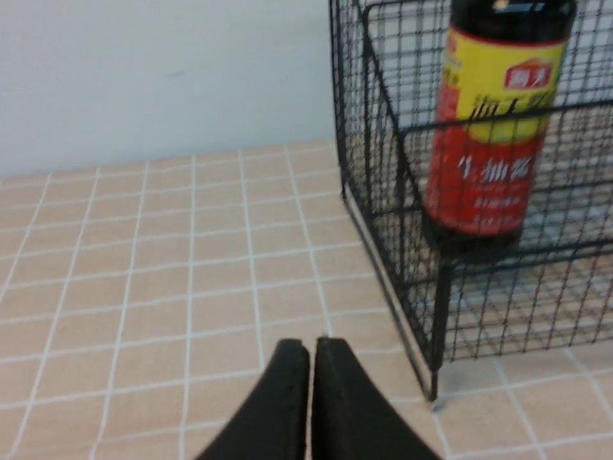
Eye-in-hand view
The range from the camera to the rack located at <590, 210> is 48.8 cm.
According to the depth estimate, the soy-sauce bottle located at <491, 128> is 31.0 cm from the camera.
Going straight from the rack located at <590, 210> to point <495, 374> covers 21.1 cm.
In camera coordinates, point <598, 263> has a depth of 43.0 cm.
